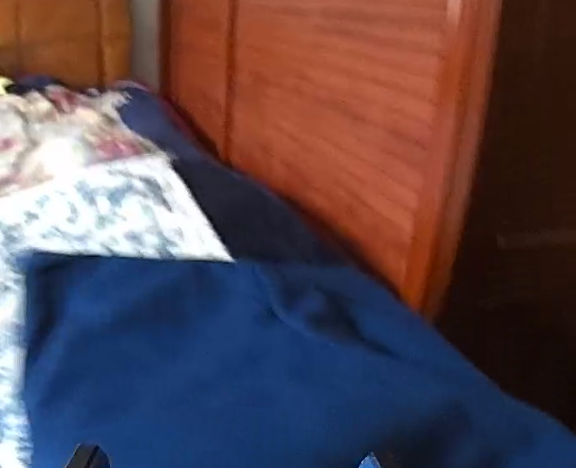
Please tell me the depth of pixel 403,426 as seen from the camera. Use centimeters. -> 19.6 cm
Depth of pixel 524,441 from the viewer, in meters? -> 0.186 m
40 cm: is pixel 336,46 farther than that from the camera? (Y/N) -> Y
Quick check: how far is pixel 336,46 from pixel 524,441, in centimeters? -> 55.9 cm
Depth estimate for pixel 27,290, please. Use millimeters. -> 337 mm
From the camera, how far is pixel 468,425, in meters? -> 0.196 m
